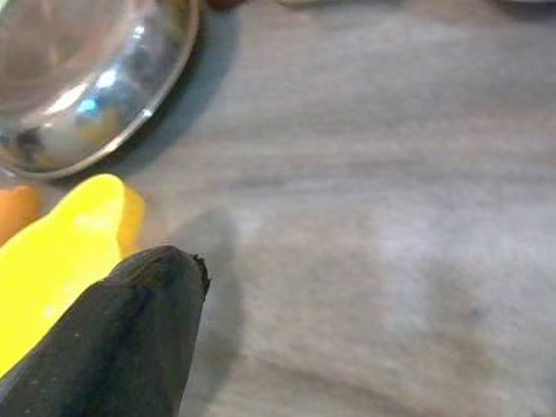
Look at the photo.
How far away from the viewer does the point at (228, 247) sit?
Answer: Around 0.287 m
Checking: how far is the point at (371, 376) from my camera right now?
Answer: Around 0.214 m
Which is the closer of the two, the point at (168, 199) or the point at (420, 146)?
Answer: The point at (420, 146)
